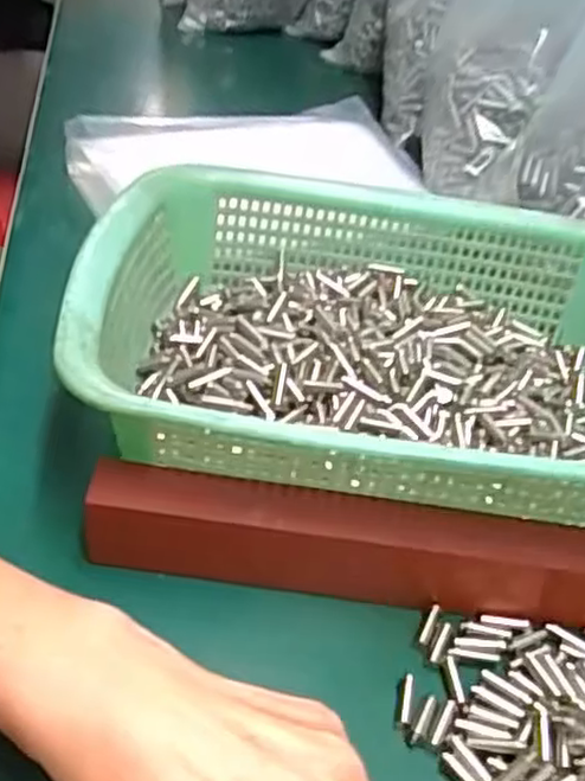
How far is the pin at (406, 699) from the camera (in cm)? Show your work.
Edge pixels: (408, 672), (404, 734)
Physical size ≈ 2.4 cm
Size in pixels = √((408 − 404)² + (734 − 672)²) = 62 px
Focal length ≈ 790 px
Depth = focal length × physical size ÷ size in pixels = 790 × 2.4 ÷ 62 = 30.6 cm
